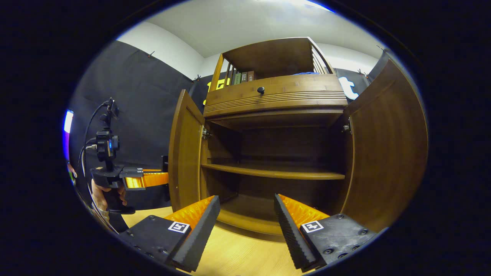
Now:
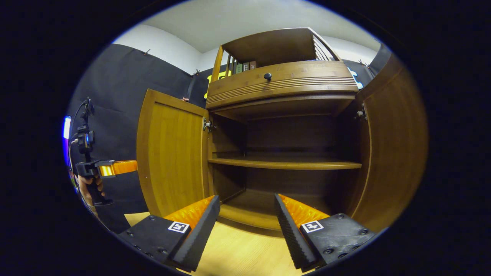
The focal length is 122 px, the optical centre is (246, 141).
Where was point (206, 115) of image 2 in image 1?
[204, 123]
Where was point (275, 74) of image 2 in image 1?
[268, 88]
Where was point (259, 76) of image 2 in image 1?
[253, 89]
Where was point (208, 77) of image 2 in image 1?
[208, 84]
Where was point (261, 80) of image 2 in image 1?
[255, 93]
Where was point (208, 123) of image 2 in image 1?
[204, 131]
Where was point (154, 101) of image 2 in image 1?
moved
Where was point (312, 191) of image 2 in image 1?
[301, 199]
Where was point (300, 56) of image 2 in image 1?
[297, 67]
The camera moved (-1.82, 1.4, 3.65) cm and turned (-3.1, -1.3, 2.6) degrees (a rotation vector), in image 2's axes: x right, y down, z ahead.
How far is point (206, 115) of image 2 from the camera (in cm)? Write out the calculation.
Match in image 1: (204, 123)
Lens distortion: too large to triangulate
Depth ≈ 46.6 cm
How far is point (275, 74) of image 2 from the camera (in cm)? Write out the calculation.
Match in image 1: (268, 88)
Lens distortion: too large to triangulate
Depth ≈ 35.4 cm
